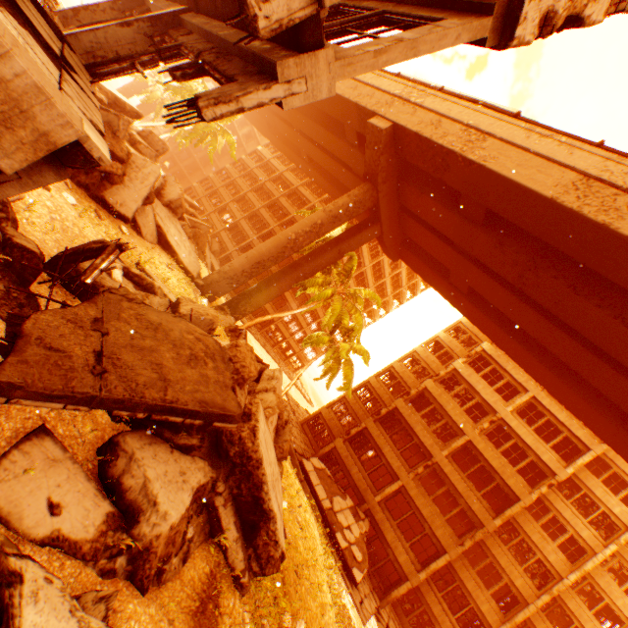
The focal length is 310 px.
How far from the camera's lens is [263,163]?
159ft

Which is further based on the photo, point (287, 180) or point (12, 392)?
point (287, 180)

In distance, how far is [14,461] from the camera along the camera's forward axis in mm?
3779

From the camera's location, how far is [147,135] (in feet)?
59.7

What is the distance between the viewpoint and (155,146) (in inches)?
726

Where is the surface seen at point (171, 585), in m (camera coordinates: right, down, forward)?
(-2.21, 4.20, 4.86)

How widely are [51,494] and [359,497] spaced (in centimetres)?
2365

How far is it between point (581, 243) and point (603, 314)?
3.24m

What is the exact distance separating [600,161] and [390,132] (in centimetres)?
1029

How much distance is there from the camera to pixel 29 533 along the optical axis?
3596mm

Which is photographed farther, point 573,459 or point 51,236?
point 573,459

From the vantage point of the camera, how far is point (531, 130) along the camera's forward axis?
553 inches

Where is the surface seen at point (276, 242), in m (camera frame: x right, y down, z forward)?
(-2.48, -4.66, 20.58)

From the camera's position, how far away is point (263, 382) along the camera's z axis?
14133mm

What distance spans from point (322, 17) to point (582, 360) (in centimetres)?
1841

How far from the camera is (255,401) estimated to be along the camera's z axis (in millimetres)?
7695

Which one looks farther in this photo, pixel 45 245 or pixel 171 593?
pixel 45 245

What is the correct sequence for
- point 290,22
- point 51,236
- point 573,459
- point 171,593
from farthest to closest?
point 573,459
point 51,236
point 171,593
point 290,22

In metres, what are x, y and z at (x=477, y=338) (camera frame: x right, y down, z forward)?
(17.09, 2.51, 32.84)

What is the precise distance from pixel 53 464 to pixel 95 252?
3.91 m

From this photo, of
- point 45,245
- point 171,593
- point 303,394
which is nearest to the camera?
point 171,593

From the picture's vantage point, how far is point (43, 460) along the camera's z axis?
4043 millimetres

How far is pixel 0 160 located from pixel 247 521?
7.12 metres
